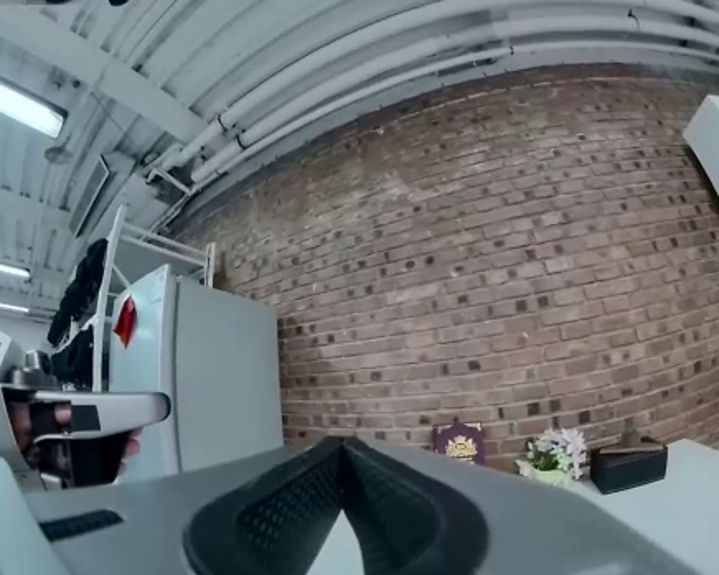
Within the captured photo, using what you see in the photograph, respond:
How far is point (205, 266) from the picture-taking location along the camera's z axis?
135.6cm

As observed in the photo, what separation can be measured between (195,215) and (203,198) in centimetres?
15.4

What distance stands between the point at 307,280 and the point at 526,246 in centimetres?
92.1

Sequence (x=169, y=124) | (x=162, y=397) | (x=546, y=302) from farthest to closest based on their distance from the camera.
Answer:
(x=169, y=124) > (x=546, y=302) > (x=162, y=397)

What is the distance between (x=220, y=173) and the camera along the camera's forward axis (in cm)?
145.2

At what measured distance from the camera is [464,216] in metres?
0.939

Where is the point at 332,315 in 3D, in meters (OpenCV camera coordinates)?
(-0.116, 0.119, 1.052)

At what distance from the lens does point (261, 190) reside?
1479 millimetres

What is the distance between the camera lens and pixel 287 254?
1243mm

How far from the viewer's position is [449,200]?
0.981 metres

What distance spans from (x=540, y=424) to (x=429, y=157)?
1.145 meters

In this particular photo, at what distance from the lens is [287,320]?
113.7 centimetres

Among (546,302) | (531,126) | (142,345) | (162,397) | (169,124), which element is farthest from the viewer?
(169,124)

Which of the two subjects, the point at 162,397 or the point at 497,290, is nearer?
the point at 162,397

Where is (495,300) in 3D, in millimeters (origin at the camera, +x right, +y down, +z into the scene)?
(479, 39, 821)

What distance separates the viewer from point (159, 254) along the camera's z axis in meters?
1.172

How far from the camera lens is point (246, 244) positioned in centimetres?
139.7

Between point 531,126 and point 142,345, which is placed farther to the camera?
point 531,126

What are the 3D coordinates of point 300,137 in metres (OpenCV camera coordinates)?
(-0.352, -0.951, 1.427)

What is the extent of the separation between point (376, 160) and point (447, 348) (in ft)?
3.060

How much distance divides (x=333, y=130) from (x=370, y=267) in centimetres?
92.9

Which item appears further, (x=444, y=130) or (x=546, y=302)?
(x=444, y=130)

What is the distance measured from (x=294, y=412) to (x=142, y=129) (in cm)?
221.0
